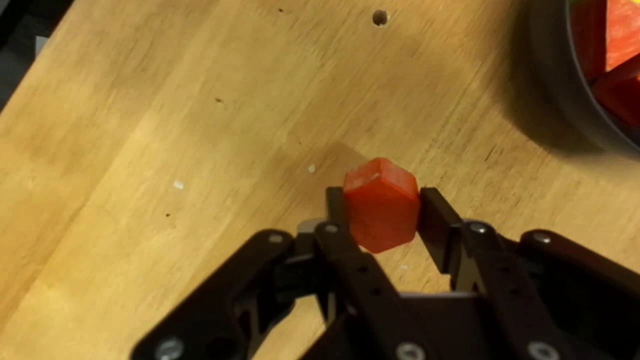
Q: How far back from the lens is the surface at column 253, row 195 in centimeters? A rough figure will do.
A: The surface at column 253, row 195 lies at roughly 23 cm from the camera.
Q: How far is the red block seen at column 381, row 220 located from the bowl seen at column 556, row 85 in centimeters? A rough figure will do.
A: The direct distance between the red block seen at column 381, row 220 and the bowl seen at column 556, row 85 works out to 12 cm.
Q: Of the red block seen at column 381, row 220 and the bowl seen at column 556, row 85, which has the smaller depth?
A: Of the bowl seen at column 556, row 85 and the red block seen at column 381, row 220, the one nearer the lens is the red block.
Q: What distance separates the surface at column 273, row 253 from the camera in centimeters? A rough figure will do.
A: The z-distance from the camera to the surface at column 273, row 253 is 11 cm.
